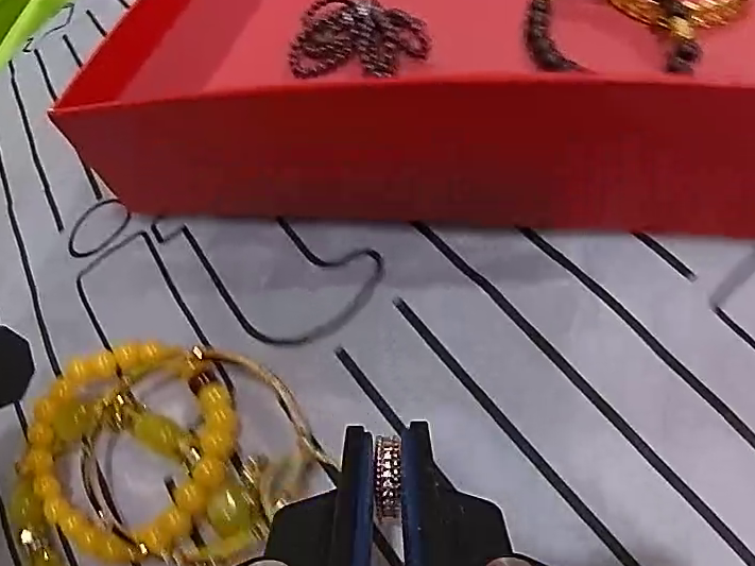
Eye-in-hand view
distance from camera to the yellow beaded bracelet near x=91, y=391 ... 169 mm
